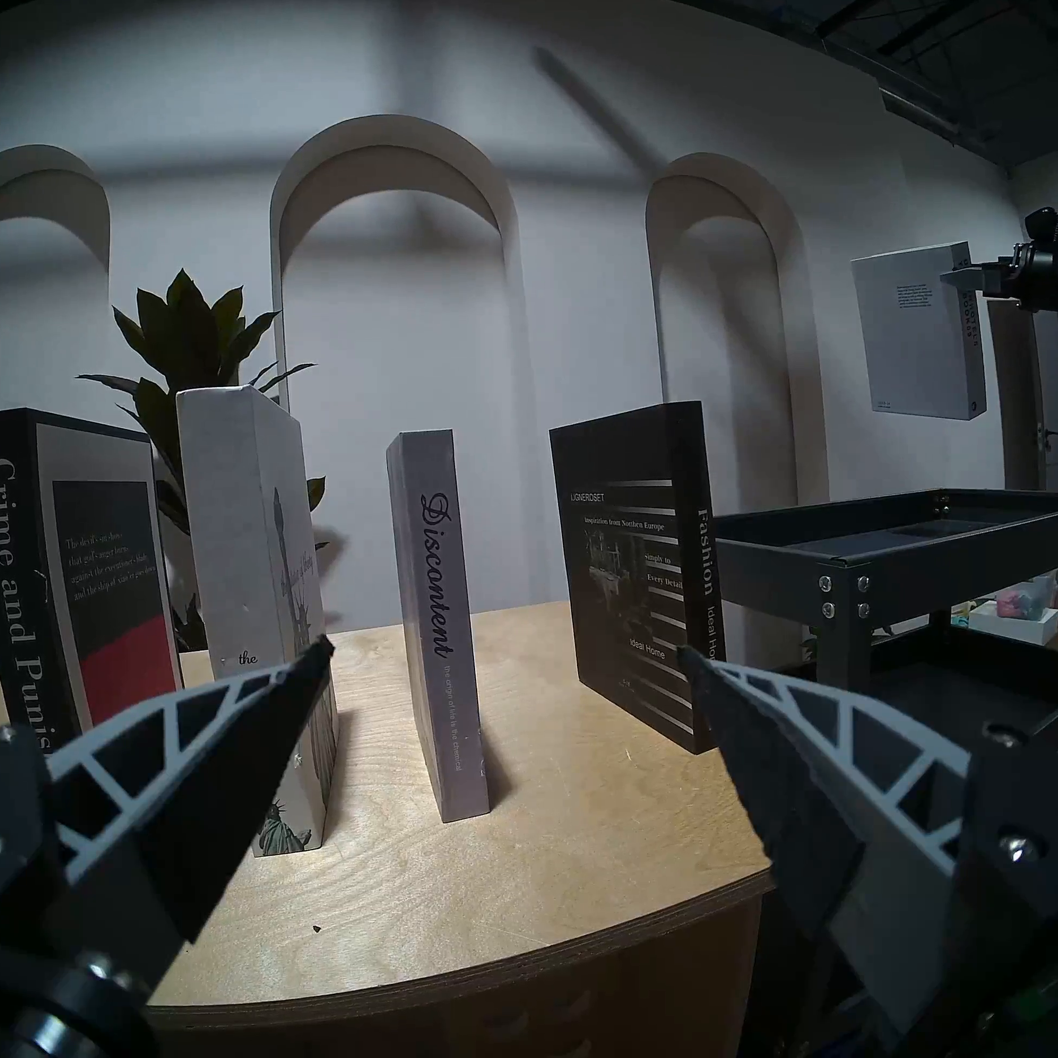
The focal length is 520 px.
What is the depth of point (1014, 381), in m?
2.774
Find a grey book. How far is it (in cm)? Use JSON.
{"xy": [429, 550], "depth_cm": 30.0}
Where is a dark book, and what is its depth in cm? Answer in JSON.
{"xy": [631, 472], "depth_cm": 38.7}
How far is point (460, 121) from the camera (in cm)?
163.2
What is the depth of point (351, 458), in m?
1.772
